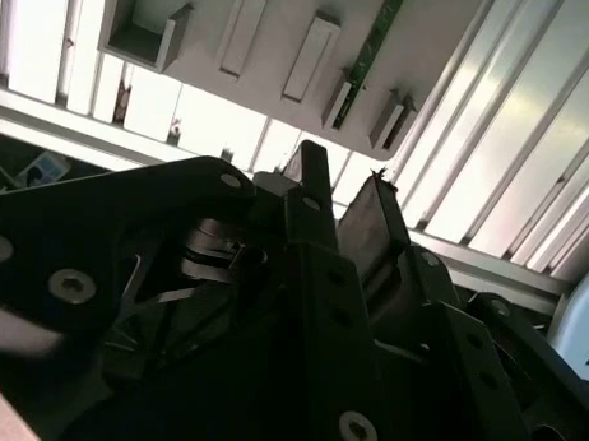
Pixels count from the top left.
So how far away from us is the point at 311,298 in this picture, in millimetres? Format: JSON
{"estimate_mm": 82}
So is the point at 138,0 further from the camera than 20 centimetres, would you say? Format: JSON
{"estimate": true}
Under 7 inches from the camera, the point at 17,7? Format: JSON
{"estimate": false}
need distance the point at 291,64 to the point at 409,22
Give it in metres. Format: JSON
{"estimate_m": 0.077}
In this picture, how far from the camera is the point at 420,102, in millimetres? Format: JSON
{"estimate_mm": 332}
